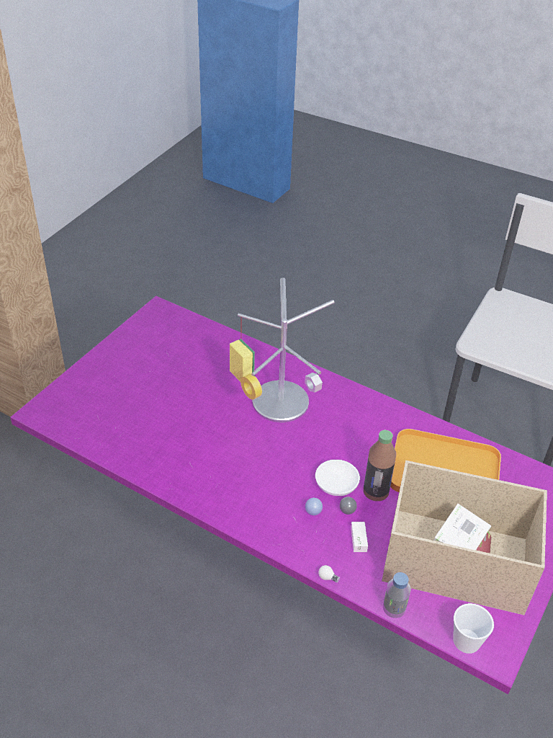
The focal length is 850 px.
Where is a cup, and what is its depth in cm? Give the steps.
Location: (471, 627)
Edges: (472, 652), (474, 604)
Span in the image = sqrt((474 - 472)^2 + (652 - 604)^2) = 48 px
Physical span: about 9.2 cm
Depth = focal length * physical span / span in the image = 850 * 9.2 / 48 = 162.9 cm
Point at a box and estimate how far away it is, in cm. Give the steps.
Location: (463, 529)
Edges: (446, 522), (479, 544)
Span in the image = sqrt((479 - 446)^2 + (544 - 522)^2) = 40 px
Physical span: about 8.0 cm
Depth = focal length * physical span / span in the image = 850 * 8.0 / 40 = 170.0 cm
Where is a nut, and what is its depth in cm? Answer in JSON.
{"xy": [313, 382], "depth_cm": 196.8}
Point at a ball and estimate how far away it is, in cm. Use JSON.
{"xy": [348, 505], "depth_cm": 191.0}
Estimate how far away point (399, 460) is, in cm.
205.6
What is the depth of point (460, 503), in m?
1.88
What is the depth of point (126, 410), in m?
2.16
